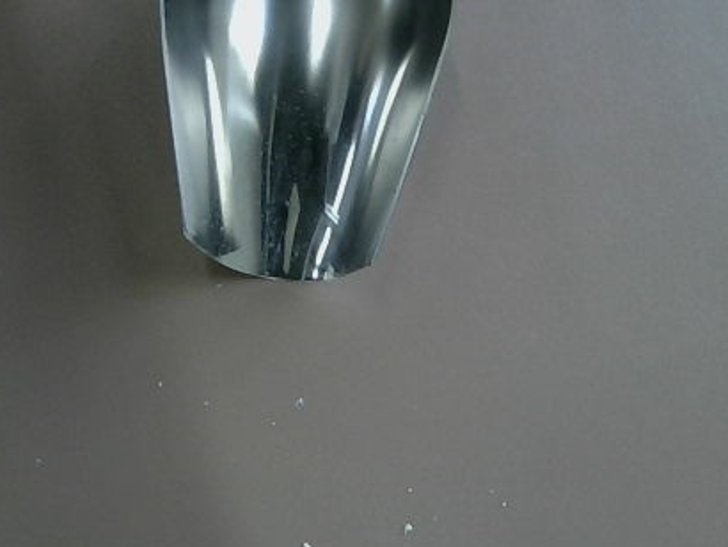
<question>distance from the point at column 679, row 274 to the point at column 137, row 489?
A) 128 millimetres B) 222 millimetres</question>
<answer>B)</answer>
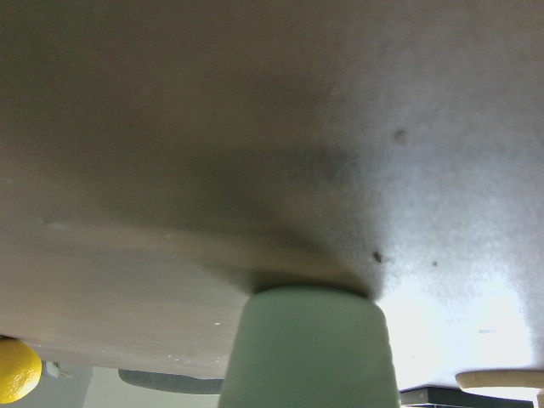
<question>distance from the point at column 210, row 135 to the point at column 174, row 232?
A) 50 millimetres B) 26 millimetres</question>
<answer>A)</answer>
